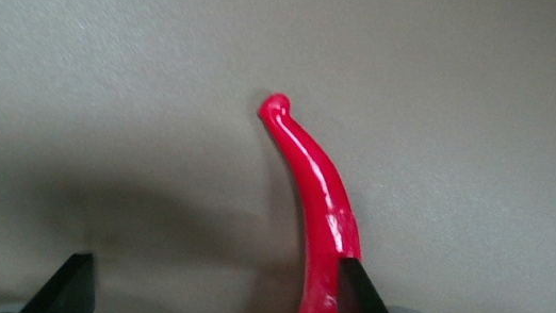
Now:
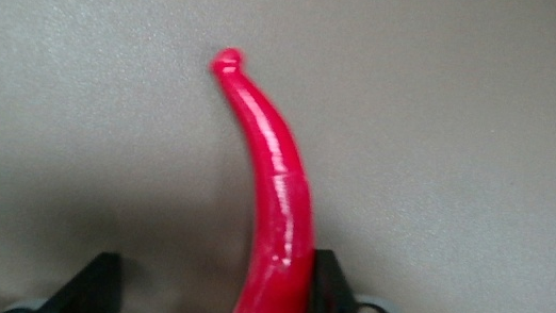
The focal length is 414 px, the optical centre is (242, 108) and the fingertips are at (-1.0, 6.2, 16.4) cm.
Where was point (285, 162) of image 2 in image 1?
[335, 200]
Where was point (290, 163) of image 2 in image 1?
[339, 201]
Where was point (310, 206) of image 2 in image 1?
[359, 240]
